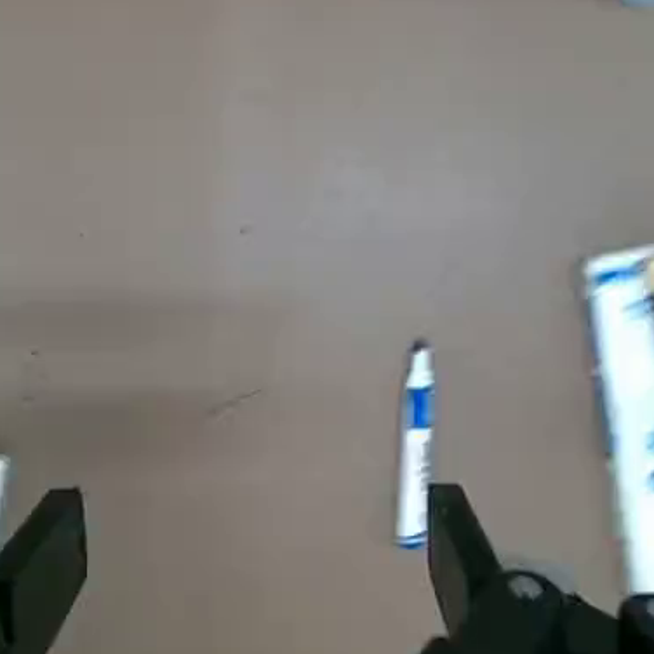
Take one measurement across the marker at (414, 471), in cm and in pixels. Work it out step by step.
Physical size ≈ 13.6 cm
Endpoints: (410, 547), (421, 342)
Size in pixels = √((421 - 410)² + (547 - 342)²) = 205 px
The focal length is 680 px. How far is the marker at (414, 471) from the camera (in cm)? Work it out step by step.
Depth = focal length × physical size / size in pixels = 680 × 13.6 / 205 = 45.1 cm
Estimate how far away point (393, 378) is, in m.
0.451
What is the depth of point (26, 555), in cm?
11.3
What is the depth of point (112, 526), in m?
0.436
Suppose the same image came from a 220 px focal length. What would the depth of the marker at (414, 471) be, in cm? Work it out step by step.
Depth = focal length × physical size / size in pixels = 220 × 13.6 / 205 = 14.6 cm
